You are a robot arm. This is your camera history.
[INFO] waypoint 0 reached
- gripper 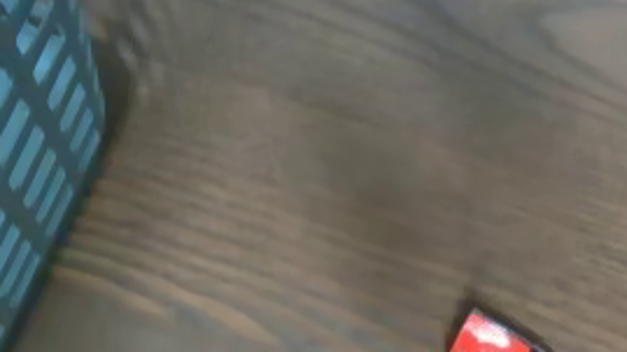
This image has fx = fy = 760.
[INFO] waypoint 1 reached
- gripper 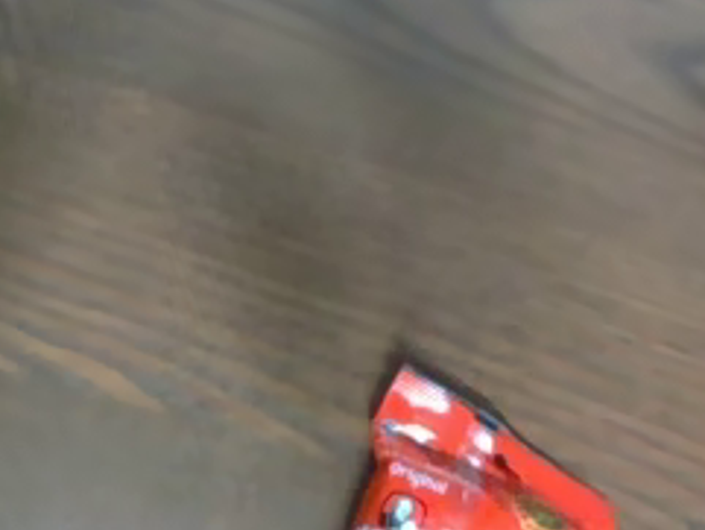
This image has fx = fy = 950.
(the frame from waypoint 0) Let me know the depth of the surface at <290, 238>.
43.7cm
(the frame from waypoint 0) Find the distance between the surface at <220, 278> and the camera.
42.8cm
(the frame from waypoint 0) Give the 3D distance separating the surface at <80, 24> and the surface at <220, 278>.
15.4cm
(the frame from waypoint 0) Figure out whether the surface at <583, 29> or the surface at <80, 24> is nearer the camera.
the surface at <80, 24>
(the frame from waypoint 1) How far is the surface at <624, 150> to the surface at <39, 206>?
29.0cm
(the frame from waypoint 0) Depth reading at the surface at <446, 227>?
44.1cm
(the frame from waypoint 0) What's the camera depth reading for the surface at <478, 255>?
43.4cm
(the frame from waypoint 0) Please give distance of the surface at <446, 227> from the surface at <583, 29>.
17.3cm
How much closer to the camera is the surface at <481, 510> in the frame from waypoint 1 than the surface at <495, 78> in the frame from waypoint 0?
10.0cm
